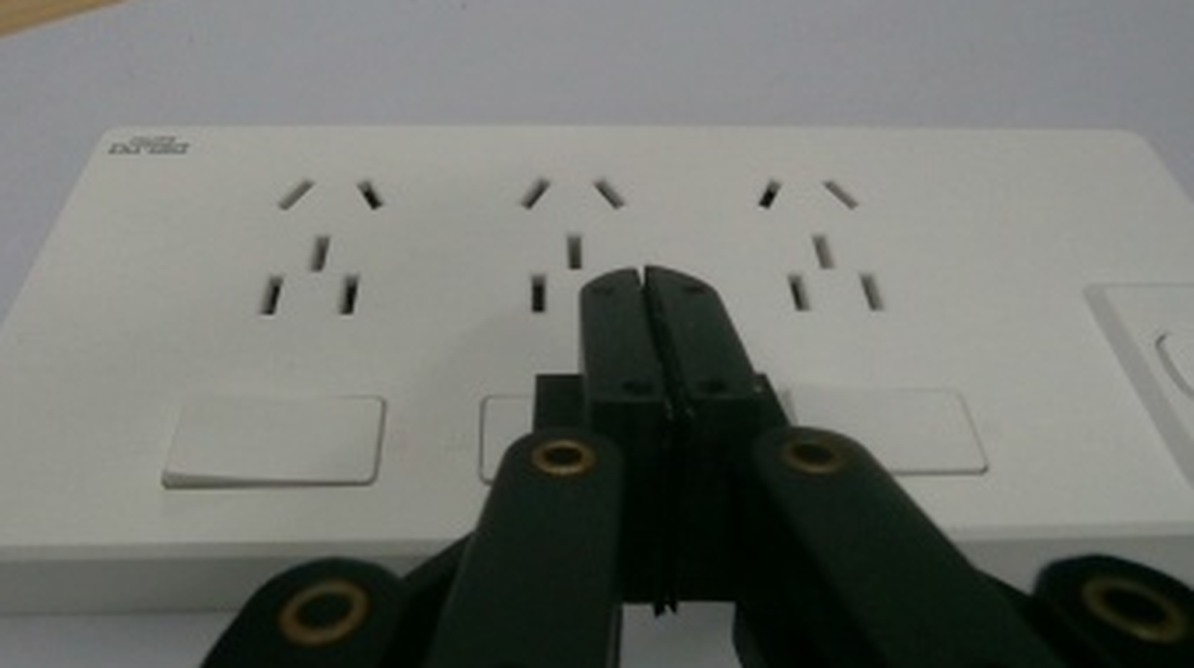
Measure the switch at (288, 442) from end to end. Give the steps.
True size ≈ 2.9 cm
Endpoints: (173, 442), (379, 442)
Apparent size = 379 - 173 = 206 px
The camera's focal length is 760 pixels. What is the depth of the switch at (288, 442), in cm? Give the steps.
Distance from the camera = focal length × true size / apparent size = 760 × 2.9 / 206 = 10.7 cm
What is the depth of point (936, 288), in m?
0.129
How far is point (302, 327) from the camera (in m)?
0.120
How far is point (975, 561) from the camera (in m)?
0.108
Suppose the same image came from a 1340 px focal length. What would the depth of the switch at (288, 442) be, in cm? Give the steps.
Distance from the camera = focal length × true size / apparent size = 1340 × 2.9 / 206 = 18.9 cm
